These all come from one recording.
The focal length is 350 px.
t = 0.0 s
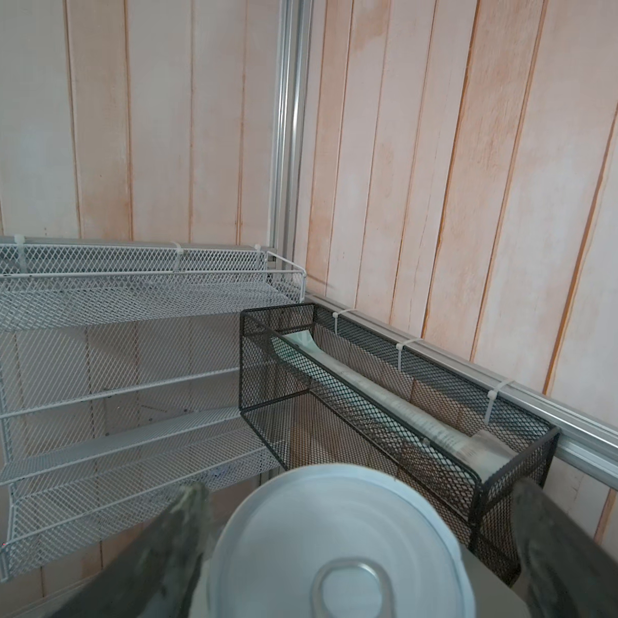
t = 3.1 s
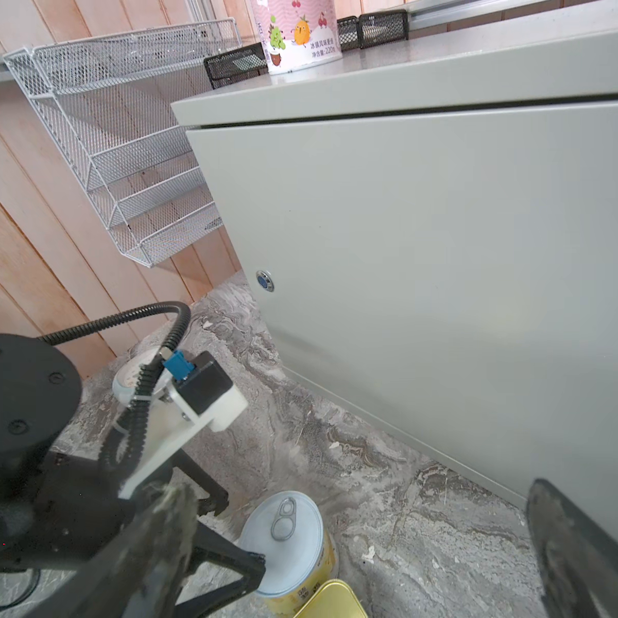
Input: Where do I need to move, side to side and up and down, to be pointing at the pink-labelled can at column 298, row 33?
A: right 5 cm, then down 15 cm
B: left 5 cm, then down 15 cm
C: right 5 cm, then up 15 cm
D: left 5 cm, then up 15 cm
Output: D
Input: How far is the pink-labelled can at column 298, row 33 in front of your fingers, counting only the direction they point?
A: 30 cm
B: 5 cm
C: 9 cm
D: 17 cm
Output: A
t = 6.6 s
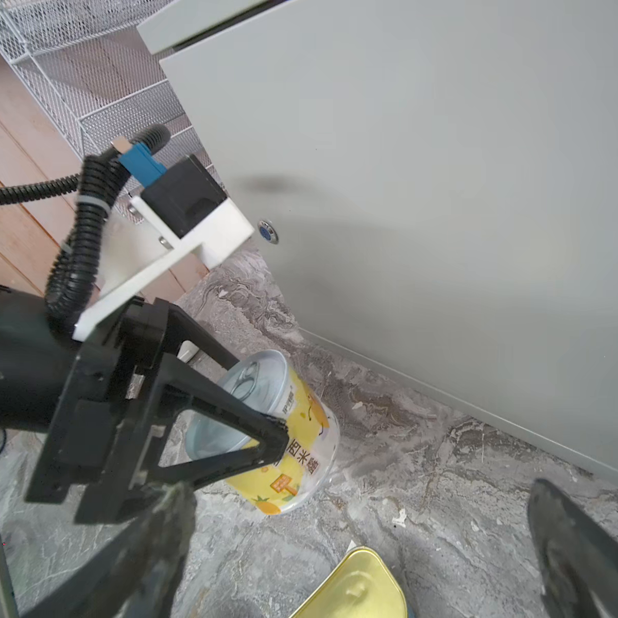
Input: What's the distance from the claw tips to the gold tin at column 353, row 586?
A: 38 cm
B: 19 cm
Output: B
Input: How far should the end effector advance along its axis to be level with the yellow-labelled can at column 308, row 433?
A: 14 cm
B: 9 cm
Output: B
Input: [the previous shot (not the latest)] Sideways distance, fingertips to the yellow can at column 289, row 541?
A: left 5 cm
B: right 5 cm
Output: A
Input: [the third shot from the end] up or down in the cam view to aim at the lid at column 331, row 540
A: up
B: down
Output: B
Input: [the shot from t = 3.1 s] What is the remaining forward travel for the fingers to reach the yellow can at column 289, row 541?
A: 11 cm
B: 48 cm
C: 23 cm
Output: A
